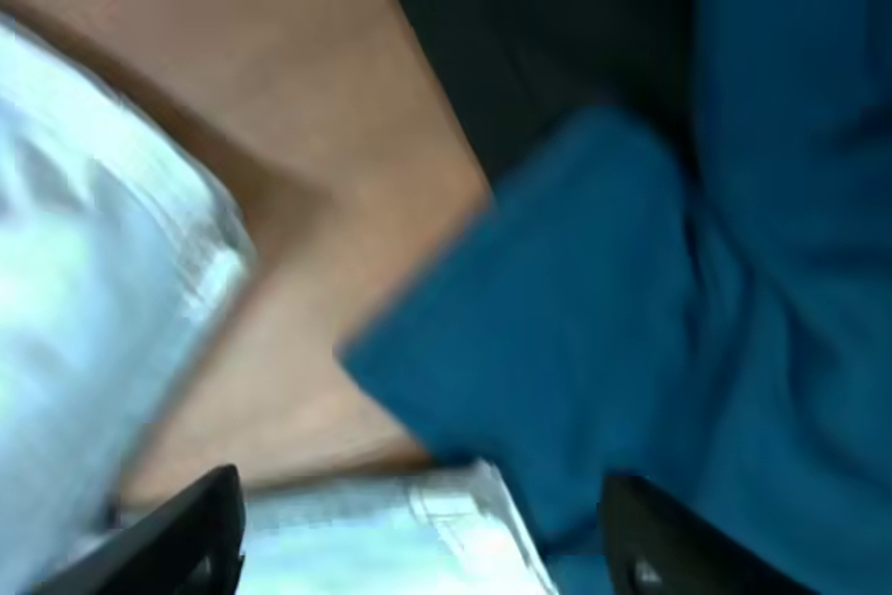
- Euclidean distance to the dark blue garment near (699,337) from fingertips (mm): 178
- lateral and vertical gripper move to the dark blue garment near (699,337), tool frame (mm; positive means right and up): (114, -41)
